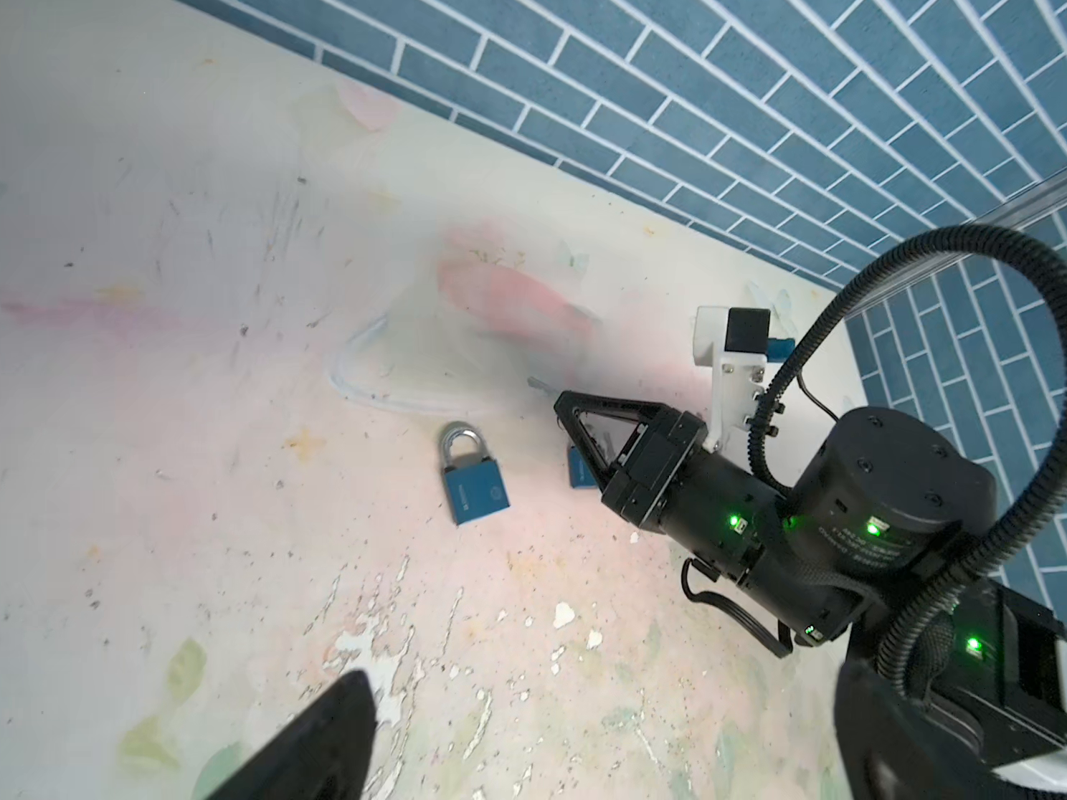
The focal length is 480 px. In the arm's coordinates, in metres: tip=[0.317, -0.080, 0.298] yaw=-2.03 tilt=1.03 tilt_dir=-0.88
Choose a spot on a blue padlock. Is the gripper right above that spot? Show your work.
Blue padlock: at (474, 484)
Going straight down, the gripper lands at: (339, 663)
Gap right in the image ≈ 0.069 m
Gap up in the image ≈ 0.116 m
Image right, in the arm's axes = (cos(yaw), sin(yaw)) = (cos(-2.03), sin(-2.03)) = (-0.443, -0.896)
Image up, in the arm's axes = (-sin(yaw), cos(yaw)) = (0.896, -0.443)
Move = gap right × image right + gap up × image up = 0.069 × (-0.443, -0.896) + 0.116 × (0.896, -0.443) = (0.073, -0.113) m
New position = tip + move = (0.317, -0.080) + (0.073, -0.113) = (0.390, -0.193) m
Distance to move = √(0.073² + (-0.113)²) = 0.135 m
Lined up (within 0.02 m)? 0.135 ≥ 0.02, so no
